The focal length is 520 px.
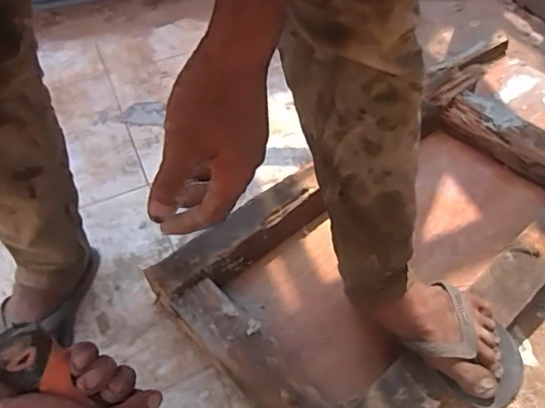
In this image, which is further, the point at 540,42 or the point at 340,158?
the point at 540,42

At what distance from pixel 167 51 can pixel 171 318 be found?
0.75m

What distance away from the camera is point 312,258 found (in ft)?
2.68

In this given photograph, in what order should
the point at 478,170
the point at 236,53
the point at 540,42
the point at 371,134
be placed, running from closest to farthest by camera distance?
the point at 236,53
the point at 371,134
the point at 478,170
the point at 540,42

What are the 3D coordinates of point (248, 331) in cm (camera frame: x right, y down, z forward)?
(-2.6, 16.6, 67.8)

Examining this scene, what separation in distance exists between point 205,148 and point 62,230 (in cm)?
45.1

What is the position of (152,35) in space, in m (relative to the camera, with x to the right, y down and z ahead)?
(-0.277, -0.407, 1.352)

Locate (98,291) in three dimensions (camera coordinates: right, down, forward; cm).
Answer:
(-25.5, 13.4, 84.1)

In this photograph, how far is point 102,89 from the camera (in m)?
1.23

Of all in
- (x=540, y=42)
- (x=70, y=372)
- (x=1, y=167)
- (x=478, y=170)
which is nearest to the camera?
(x=70, y=372)

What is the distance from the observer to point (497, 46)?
1.13 metres

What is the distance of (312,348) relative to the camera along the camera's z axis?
28.03 inches

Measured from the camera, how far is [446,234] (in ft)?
2.59

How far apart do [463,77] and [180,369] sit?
2.374ft

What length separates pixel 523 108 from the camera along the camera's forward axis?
958 mm

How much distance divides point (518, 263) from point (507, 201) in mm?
160

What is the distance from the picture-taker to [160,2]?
141.0cm

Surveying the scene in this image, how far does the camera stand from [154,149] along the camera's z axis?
3.432ft

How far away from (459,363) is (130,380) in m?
0.35

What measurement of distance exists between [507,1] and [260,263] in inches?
38.79

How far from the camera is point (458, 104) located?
919 millimetres

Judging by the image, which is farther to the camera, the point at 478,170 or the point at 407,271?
the point at 478,170

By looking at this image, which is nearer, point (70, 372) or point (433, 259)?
point (70, 372)
